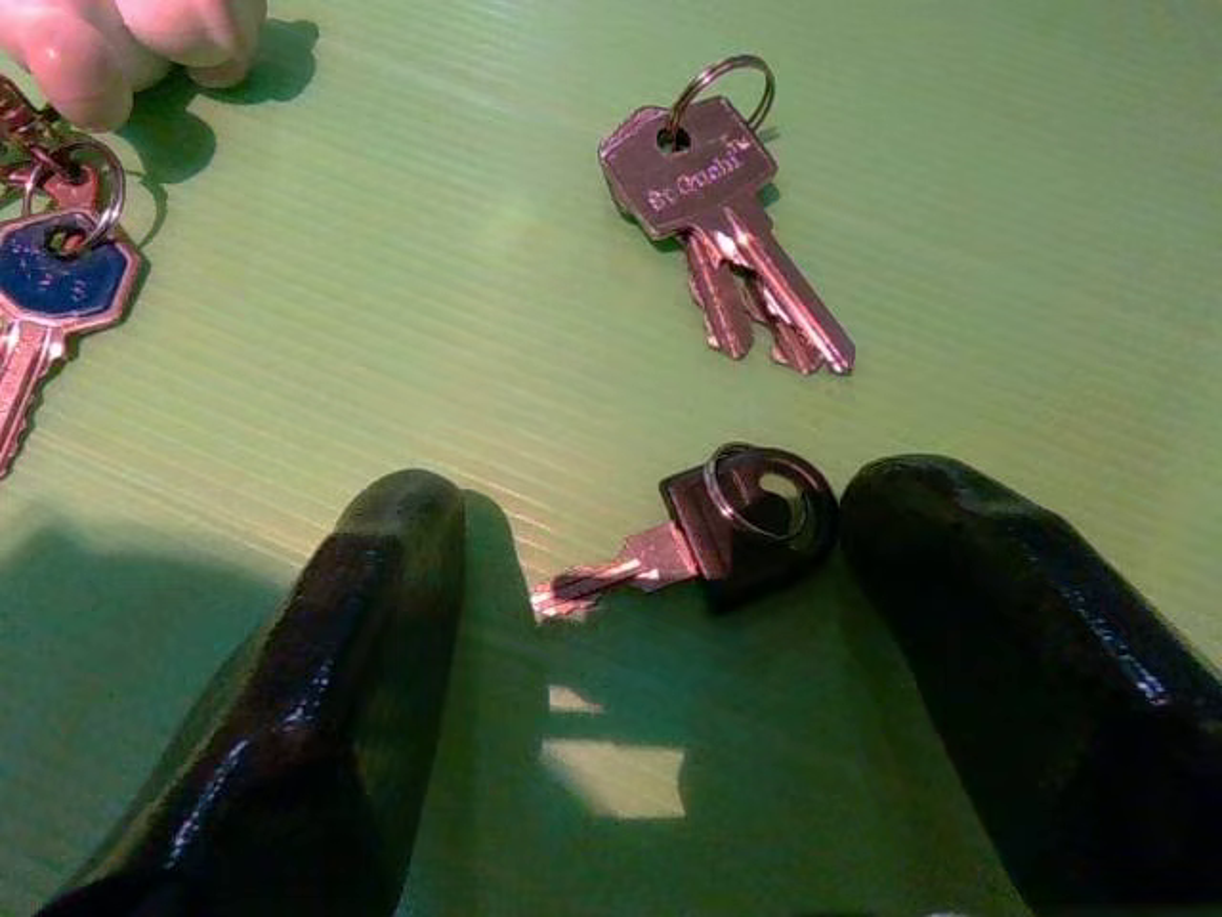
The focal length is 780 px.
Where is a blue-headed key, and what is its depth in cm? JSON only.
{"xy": [62, 287], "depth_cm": 11.7}
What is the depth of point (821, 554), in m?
0.103
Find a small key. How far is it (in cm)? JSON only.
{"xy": [694, 186], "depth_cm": 11.9}
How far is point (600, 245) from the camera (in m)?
0.123
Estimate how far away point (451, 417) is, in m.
0.113
